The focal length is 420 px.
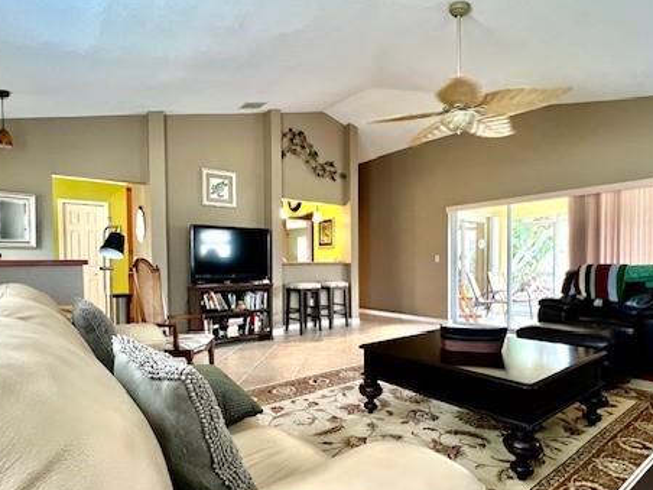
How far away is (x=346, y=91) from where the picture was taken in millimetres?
5637

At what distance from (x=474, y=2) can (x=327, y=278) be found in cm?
430

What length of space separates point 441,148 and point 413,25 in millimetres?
3484

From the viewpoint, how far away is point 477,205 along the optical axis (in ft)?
21.3

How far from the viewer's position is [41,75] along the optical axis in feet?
11.1

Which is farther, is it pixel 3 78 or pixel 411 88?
pixel 411 88

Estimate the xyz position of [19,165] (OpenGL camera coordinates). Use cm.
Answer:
(-323, 83, -433)

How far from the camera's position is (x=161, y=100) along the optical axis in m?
4.62

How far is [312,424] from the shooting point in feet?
8.23

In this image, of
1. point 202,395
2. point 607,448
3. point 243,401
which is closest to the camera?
point 202,395

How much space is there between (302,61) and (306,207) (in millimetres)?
3729

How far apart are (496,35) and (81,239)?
5554 mm

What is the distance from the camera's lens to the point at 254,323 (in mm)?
5420

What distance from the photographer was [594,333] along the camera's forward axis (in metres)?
3.20

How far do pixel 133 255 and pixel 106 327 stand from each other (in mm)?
4838

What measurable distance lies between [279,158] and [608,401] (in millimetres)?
4582

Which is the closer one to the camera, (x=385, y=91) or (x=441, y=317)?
(x=385, y=91)

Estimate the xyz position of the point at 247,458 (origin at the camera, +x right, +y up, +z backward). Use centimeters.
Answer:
(-25, -67, -127)

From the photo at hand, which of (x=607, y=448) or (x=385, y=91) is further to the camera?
(x=385, y=91)

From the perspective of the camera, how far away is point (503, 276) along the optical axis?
6.68 m

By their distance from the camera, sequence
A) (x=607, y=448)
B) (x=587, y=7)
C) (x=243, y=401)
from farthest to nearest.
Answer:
(x=587, y=7), (x=607, y=448), (x=243, y=401)

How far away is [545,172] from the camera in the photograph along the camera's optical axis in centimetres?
573

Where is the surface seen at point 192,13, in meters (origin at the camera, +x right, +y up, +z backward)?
(-0.90, 1.54, -2.91)
